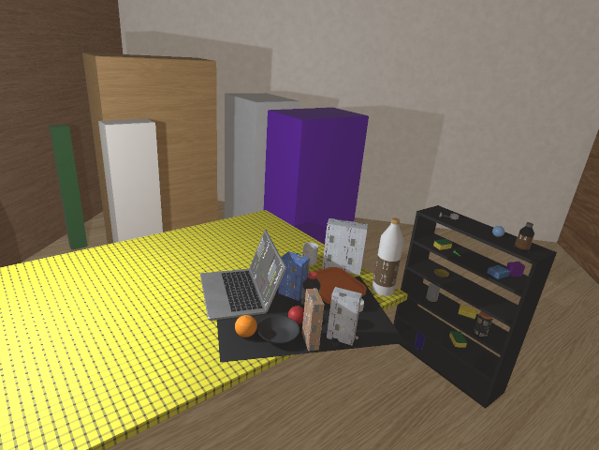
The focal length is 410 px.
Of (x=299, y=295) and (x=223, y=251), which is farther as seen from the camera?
(x=223, y=251)

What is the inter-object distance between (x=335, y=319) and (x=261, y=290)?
337mm

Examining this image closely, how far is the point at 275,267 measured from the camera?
145.8 centimetres

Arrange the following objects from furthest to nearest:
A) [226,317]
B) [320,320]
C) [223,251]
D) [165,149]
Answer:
[165,149]
[223,251]
[226,317]
[320,320]

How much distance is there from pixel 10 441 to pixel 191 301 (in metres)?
0.647

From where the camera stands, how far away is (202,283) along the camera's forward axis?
157.4cm

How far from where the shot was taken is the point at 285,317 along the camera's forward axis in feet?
4.560

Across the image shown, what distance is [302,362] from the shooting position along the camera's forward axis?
2458 mm

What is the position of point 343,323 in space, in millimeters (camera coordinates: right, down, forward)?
(140, 317, 1311)

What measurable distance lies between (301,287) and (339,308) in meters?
0.263

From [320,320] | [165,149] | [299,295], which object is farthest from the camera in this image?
[165,149]

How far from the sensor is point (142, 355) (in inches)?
48.03

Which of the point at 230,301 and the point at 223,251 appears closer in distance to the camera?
the point at 230,301

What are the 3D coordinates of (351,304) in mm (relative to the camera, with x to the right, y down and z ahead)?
(162, 246, 1273)

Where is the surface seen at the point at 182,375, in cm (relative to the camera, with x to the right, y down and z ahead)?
(-33.1, 42.7, 116.2)

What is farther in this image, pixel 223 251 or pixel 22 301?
pixel 223 251

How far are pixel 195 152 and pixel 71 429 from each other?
212.4cm

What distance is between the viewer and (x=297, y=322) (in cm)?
138.9

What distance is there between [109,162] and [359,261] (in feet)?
5.246

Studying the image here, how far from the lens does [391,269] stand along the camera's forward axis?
1567 millimetres

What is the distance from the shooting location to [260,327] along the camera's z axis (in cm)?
134.5

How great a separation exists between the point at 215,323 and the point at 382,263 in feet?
2.155

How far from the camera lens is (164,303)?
1464 mm
